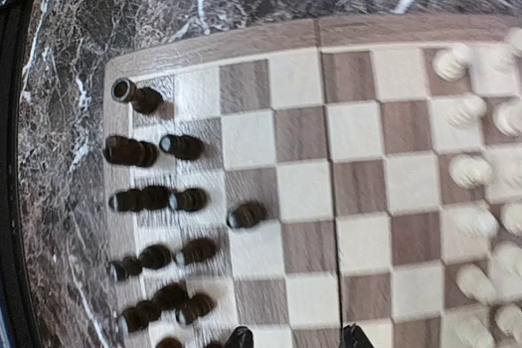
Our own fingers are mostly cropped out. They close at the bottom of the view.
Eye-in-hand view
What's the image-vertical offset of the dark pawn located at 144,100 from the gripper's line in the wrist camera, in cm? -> up 4.4
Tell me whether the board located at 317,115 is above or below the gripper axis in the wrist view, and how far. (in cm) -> up 3.4
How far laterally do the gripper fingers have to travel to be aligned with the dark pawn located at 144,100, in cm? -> left 8.9
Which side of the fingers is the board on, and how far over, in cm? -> right 1.1
